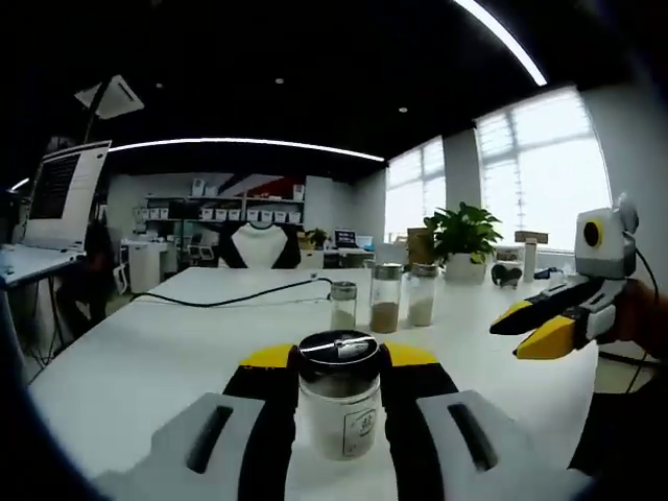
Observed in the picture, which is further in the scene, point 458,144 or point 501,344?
point 458,144

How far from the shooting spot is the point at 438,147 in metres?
3.051

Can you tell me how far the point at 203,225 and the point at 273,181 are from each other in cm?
206.8

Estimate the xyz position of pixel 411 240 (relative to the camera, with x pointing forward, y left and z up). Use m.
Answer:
(1.198, -0.401, 0.047)

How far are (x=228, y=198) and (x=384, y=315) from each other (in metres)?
5.193

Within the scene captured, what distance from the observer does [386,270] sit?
1.229 ft

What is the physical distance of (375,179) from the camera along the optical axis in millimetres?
4932

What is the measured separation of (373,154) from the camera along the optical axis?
408.7 cm

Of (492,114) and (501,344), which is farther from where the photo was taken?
(492,114)

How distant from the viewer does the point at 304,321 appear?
42.3 cm

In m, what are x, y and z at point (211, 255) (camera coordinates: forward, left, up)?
(4.142, 2.777, -0.134)

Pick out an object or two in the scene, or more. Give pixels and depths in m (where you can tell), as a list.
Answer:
- seasoning bottle (340, 406): 0.093 m
- white counter (135, 365)

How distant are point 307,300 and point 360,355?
1.642 ft

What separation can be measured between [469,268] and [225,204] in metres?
5.167

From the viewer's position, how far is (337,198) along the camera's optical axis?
5.625 m

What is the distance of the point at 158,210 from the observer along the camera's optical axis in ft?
12.819

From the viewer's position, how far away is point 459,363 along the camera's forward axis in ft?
0.815

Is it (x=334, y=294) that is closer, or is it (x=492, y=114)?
(x=334, y=294)
